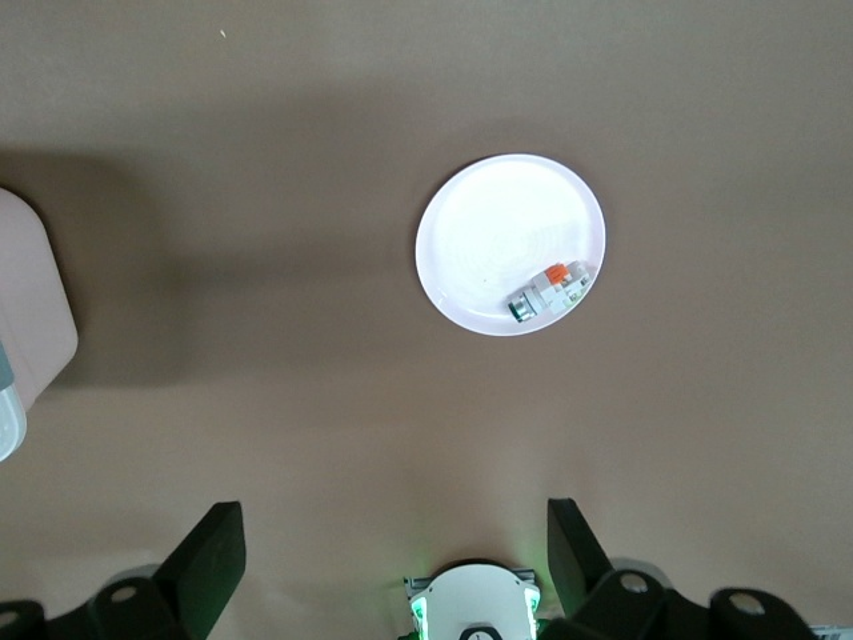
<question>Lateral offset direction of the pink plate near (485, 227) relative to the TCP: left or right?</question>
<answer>right</answer>
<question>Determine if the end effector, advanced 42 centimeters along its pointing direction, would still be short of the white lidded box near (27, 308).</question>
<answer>no</answer>
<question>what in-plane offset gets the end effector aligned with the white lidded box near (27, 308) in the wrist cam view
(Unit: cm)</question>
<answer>left: 33.5 centimeters, up: 3.9 centimeters</answer>
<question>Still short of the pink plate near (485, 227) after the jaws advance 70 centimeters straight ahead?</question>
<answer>no</answer>
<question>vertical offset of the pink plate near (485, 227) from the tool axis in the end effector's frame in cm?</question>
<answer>up: 11.2 centimeters</answer>
